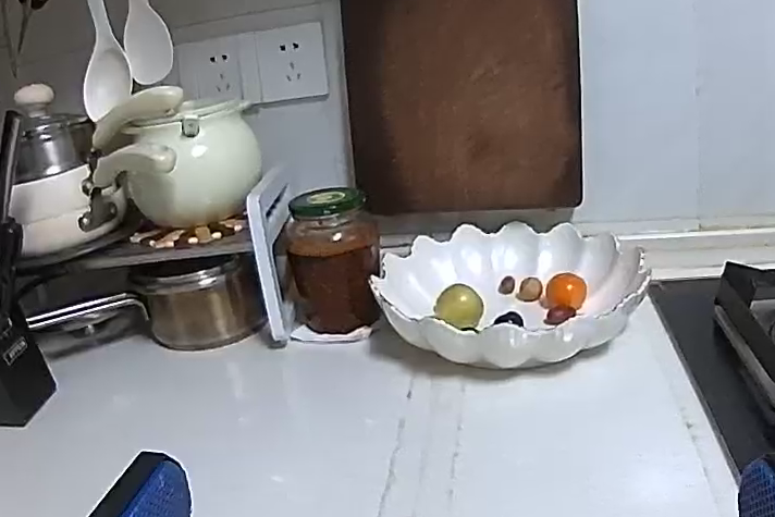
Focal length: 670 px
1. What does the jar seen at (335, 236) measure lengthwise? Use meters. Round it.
That's around 0.15 meters.
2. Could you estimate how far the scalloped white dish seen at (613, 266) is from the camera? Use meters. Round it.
Its depth is about 0.72 meters.
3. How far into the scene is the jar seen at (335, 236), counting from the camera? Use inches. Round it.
It's 27 inches away.
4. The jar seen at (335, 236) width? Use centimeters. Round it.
9 centimeters wide.
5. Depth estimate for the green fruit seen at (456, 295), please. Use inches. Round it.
I'd say 26 inches.
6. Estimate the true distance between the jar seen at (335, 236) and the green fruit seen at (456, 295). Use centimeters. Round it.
Estimated: 14 centimeters.
